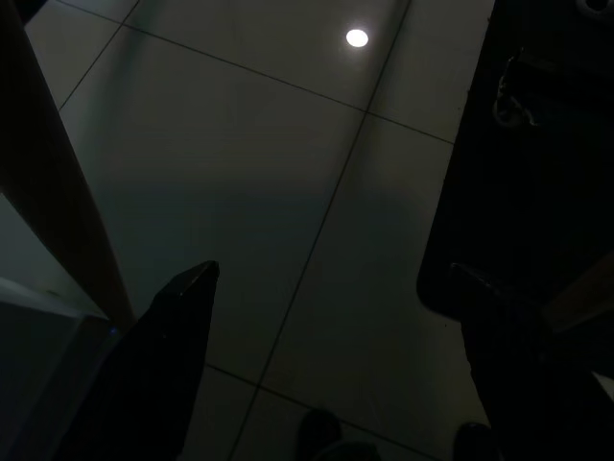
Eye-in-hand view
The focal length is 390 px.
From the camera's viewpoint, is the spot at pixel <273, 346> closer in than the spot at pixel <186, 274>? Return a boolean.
False

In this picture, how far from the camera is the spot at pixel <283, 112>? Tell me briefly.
I'd say 84.6 cm.

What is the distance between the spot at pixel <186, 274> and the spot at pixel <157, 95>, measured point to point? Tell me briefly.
About 85.3 cm, straight-line.

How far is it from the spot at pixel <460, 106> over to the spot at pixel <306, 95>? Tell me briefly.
~35.3 cm

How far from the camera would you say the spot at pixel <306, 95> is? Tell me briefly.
About 86.3 cm from the camera.

